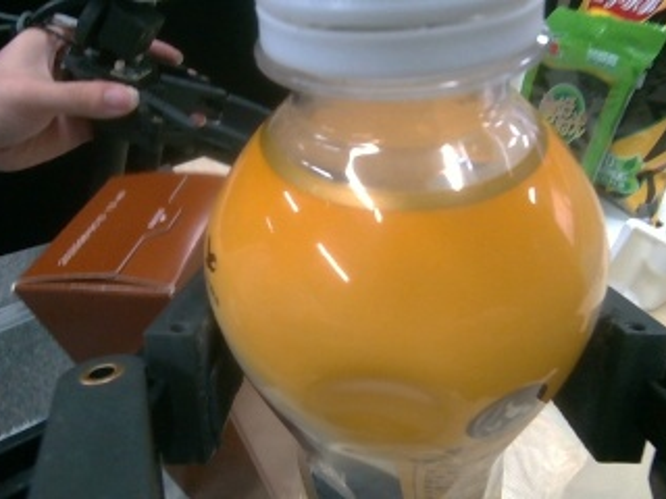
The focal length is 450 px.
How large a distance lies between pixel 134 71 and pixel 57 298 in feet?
0.762

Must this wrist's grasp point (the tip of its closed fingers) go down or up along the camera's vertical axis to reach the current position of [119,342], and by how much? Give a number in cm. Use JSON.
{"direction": "down", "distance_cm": 2.1}

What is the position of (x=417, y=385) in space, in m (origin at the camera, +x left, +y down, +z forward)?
(-0.011, 0.017, 0.057)

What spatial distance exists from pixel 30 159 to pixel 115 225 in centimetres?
24.8

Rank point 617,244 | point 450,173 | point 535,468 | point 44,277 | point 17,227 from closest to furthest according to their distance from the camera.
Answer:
point 450,173, point 44,277, point 535,468, point 617,244, point 17,227

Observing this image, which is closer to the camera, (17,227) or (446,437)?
(446,437)

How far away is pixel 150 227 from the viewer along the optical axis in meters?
0.135

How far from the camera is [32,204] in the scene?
1.328 metres

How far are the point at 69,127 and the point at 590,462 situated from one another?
15.32 inches

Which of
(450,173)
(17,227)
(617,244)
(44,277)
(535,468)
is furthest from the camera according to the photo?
(17,227)

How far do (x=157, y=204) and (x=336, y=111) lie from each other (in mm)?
101

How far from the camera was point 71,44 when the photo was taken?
289mm

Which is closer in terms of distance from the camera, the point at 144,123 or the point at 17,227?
the point at 144,123

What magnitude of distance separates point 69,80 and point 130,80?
0.036 metres

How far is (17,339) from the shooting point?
1.263 m

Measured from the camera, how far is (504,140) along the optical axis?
60mm

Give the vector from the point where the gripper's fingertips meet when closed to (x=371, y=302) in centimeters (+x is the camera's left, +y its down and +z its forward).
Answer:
(0.7, 0.0, -5.6)

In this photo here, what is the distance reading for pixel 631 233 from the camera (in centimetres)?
26.6

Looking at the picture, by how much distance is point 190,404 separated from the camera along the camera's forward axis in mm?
72

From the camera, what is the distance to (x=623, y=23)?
12.77 inches

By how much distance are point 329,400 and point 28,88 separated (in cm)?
30.9

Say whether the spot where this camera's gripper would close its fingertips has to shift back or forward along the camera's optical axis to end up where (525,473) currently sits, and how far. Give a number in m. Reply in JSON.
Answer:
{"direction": "forward", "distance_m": 0.132}

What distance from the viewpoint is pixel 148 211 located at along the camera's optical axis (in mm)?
141

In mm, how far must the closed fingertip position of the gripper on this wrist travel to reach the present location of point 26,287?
97

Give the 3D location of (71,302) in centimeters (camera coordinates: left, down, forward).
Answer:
(7.2, 1.5, 12.6)

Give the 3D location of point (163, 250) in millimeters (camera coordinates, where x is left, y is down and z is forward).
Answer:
(47, 0, 128)

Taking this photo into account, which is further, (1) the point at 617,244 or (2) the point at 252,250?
(1) the point at 617,244
